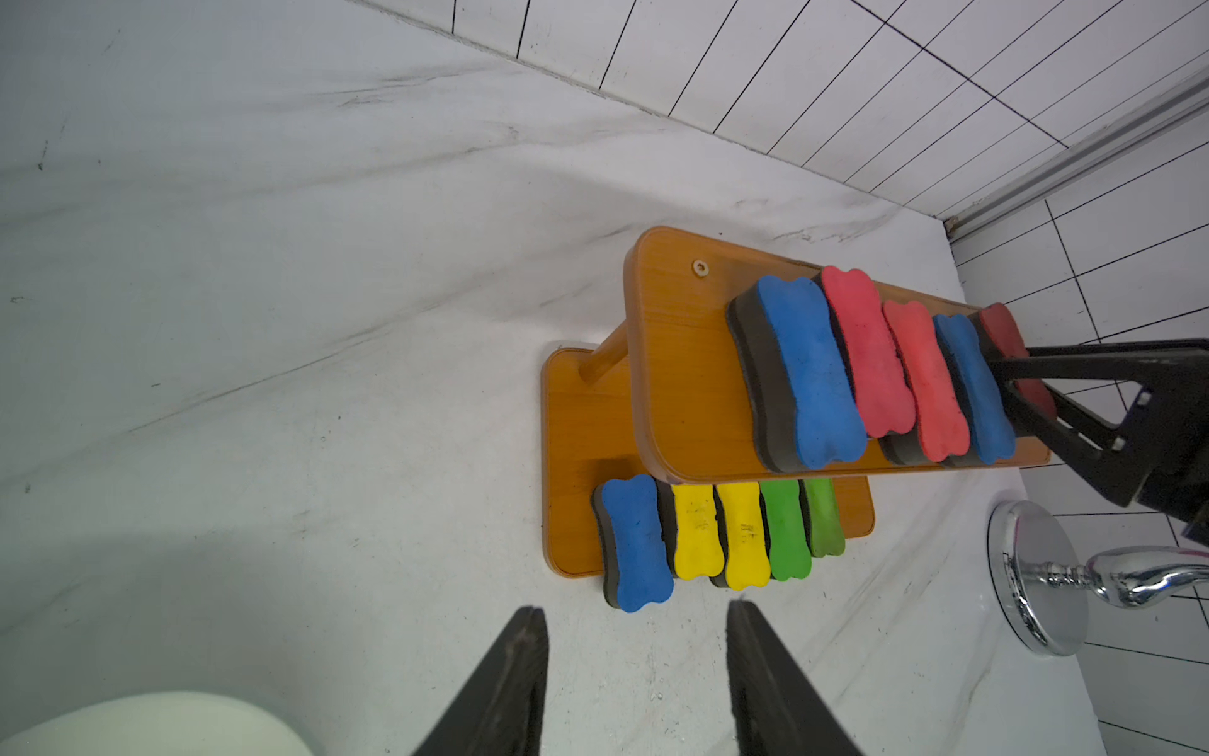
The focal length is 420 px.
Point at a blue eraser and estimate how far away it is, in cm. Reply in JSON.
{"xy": [992, 436], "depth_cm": 20.4}
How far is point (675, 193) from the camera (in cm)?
39.2
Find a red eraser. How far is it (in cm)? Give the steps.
Location: (879, 382)
Edges: (847, 271), (894, 432)
Apparent span = sqrt((894 - 847)^2 + (432 - 271)^2) = 168 px
Actual span: about 6.7 cm
Distance = focal length * actual span / apparent span = 420 * 6.7 / 168 = 16.8 cm
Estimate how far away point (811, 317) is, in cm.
16.7
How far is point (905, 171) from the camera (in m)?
0.557
